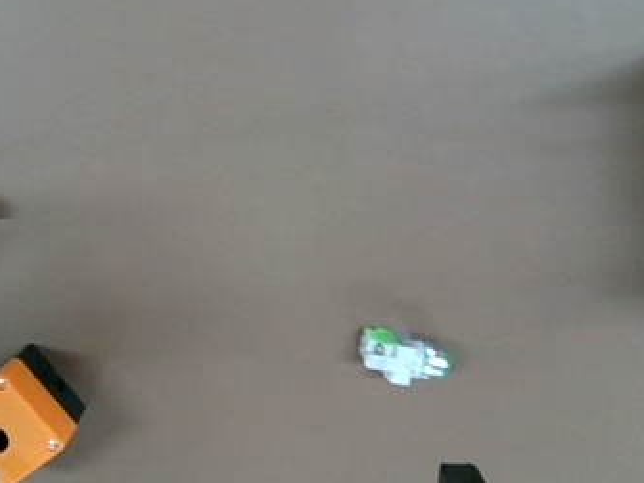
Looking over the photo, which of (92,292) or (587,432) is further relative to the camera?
(587,432)

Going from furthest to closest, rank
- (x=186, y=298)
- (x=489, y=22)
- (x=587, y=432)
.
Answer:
(x=587, y=432)
(x=186, y=298)
(x=489, y=22)

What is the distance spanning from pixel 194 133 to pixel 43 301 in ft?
0.587

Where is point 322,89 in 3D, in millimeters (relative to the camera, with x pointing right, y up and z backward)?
(0, 111, -539)

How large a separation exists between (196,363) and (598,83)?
369mm

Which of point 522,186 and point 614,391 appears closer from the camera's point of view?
point 522,186

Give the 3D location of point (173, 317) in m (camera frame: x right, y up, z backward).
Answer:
(-0.116, -0.058, -0.576)

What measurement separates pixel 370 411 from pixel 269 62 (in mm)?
285

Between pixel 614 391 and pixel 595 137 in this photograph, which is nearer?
pixel 595 137

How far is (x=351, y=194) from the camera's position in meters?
0.559

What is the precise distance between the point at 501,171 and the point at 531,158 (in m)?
0.024

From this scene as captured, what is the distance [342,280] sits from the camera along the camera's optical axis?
576mm

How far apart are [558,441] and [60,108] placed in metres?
0.469

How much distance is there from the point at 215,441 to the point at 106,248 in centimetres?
18.0

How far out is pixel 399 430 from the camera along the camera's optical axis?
608mm

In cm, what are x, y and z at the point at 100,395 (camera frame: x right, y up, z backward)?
(-17.8, -12.3, -58.9)

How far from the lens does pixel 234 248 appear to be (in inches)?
22.23

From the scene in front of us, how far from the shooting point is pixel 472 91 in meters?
0.545

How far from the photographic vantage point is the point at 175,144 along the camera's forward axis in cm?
54.3

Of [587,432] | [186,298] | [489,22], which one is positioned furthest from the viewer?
[587,432]

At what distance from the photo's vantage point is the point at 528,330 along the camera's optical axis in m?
0.593

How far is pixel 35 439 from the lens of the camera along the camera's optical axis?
52.4 centimetres

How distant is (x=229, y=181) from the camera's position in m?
0.552
